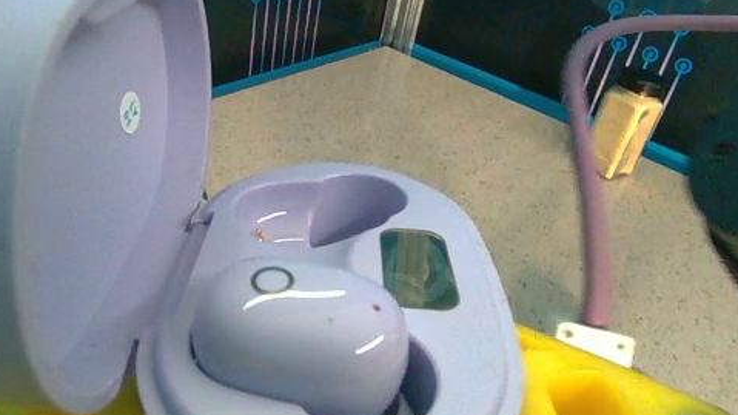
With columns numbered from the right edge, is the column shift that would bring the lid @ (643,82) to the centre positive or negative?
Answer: positive
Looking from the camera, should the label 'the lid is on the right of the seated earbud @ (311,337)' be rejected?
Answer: no
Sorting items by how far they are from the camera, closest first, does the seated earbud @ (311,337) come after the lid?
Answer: no
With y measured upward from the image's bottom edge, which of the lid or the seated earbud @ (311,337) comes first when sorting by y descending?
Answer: the lid
